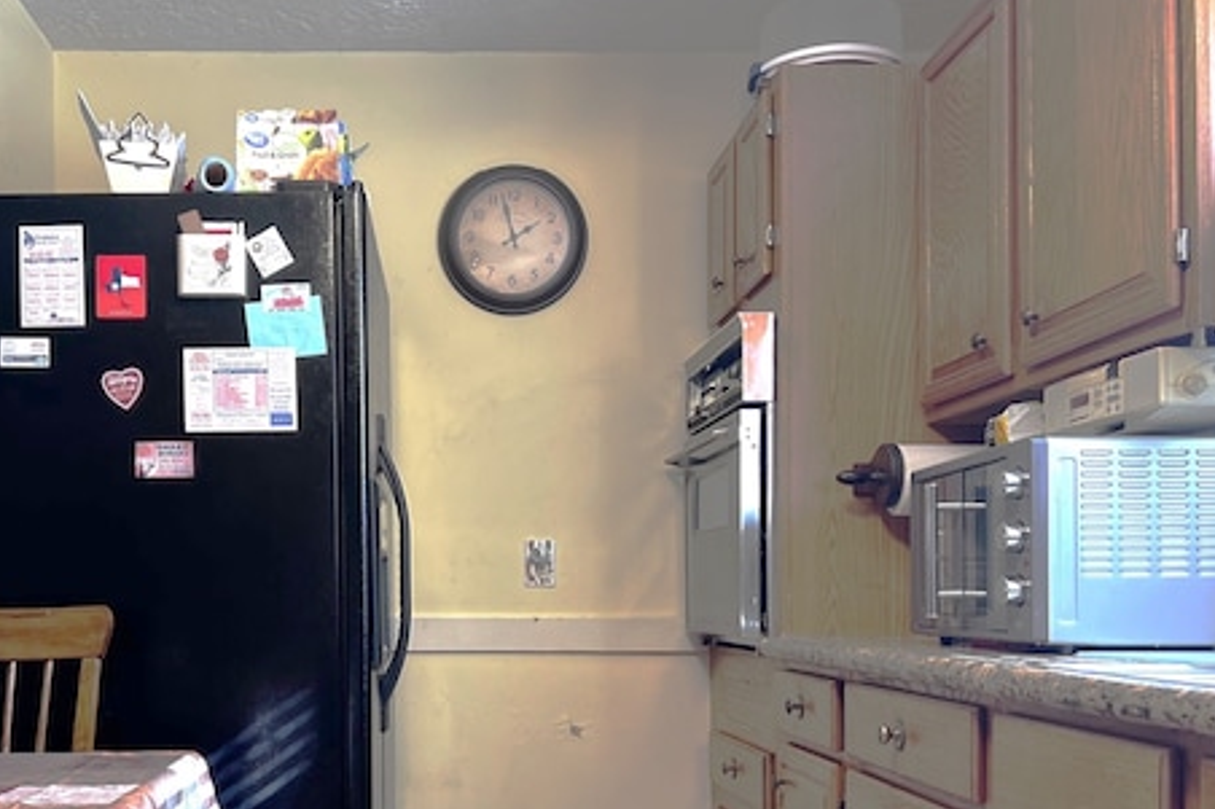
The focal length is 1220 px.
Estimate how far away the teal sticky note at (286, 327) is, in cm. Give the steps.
Edges: (245, 326), (325, 326)
Physical size ≈ 14.9 cm
Size in pixels = 325 − 245 = 80 px
Depth = focal length × physical size ÷ size in pixels = 1220 × 14.9 ÷ 80 = 227.2 cm
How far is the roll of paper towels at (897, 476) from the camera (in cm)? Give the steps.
Edges: (836, 480), (982, 447)
Physical size ≈ 29.8 cm
Size in pixels = √((982 − 836)² + (480 − 447)²) = 150 px
Depth = focal length × physical size ÷ size in pixels = 1220 × 29.8 ÷ 150 = 242.4 cm
